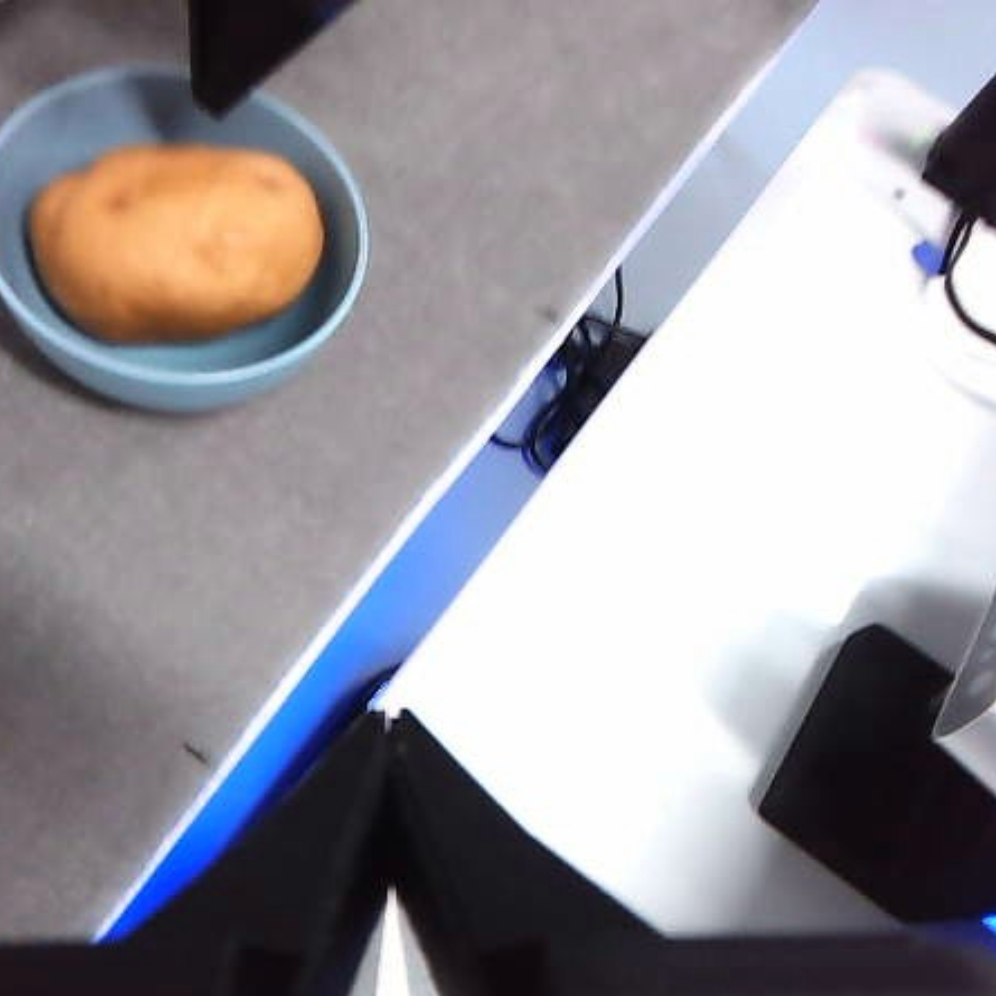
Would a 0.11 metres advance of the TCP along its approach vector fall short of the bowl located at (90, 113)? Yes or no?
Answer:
Yes
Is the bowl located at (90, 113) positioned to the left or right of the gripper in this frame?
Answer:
Pretty sure it's left.
